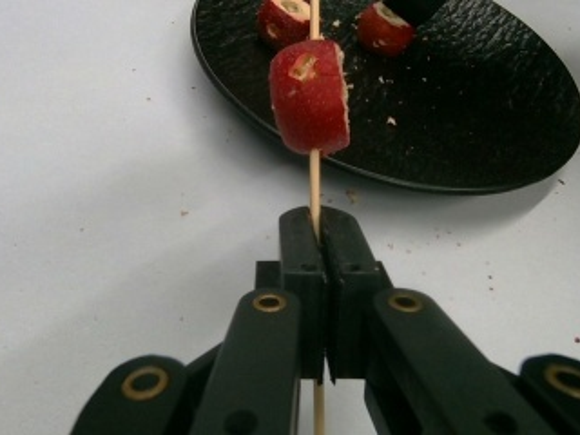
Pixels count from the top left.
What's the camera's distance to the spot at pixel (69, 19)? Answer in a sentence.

The spot at pixel (69, 19) sits about 0.212m away.

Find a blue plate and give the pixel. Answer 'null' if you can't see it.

null

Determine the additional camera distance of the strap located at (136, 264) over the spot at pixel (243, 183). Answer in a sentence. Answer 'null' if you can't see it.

null

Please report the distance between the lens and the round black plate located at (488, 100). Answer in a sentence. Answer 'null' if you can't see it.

The depth is 0.216m.

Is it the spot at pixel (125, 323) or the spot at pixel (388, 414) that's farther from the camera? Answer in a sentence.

That's the spot at pixel (125, 323).

